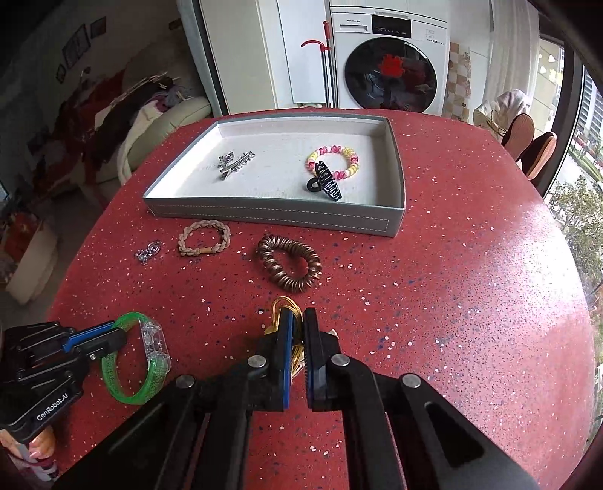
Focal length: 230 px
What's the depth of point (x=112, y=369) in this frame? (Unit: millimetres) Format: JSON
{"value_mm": 141}

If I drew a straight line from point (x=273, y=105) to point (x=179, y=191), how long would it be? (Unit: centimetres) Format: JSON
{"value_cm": 88.4}

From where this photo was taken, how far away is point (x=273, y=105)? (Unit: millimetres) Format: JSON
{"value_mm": 913}

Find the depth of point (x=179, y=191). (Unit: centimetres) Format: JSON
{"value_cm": 28.5}

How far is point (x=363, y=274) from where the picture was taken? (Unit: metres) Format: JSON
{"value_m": 0.182}

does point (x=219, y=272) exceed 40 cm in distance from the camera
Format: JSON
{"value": false}

